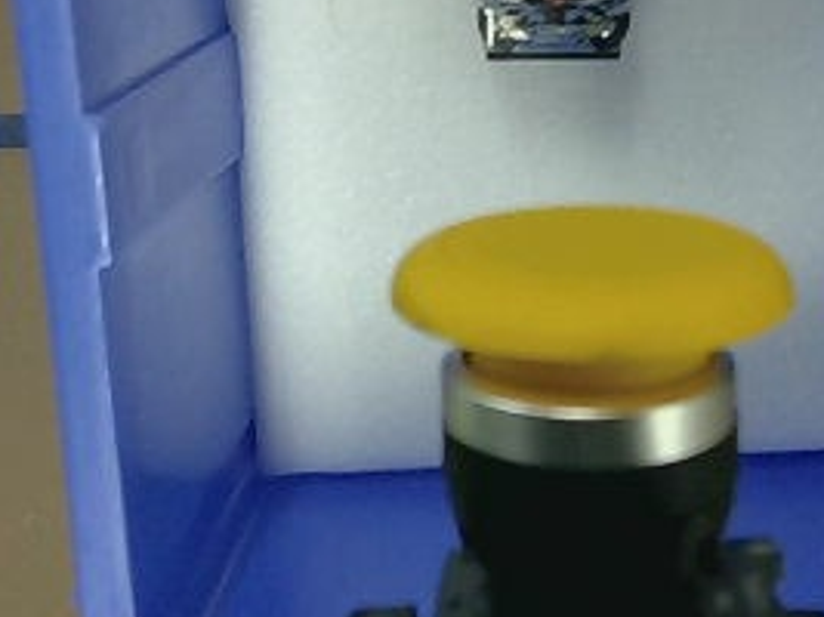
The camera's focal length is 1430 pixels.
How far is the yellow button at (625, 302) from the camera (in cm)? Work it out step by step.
Real span ≈ 4.0 cm
Endpoints: (396, 302), (791, 302)
Span in pixels = 791 - 396 = 395 px
Distance = focal length · real span / span in pixels = 1430 · 4.0 / 395 = 14.5 cm
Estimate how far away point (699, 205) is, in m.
0.376
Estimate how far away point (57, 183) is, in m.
0.270
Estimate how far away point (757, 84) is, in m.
0.368
